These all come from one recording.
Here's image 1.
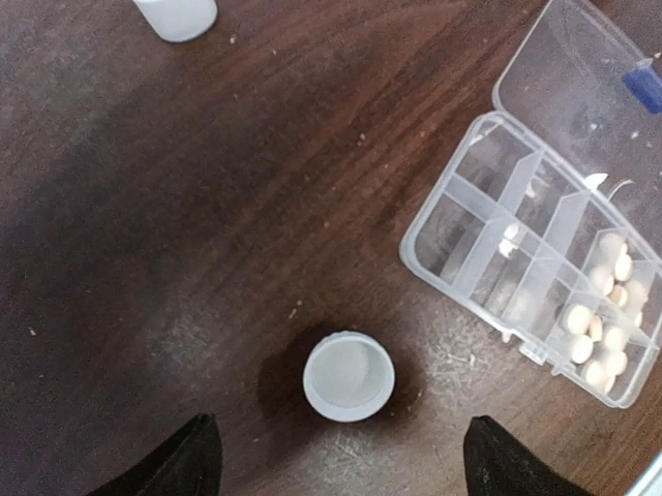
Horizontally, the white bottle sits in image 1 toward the left.
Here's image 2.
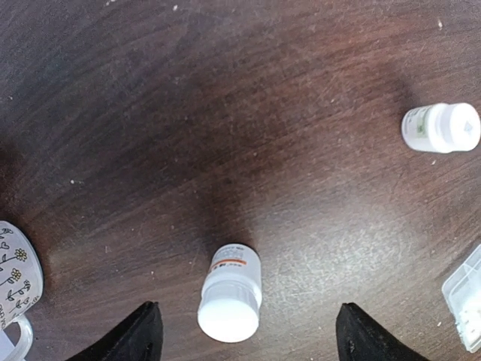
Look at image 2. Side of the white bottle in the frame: right.
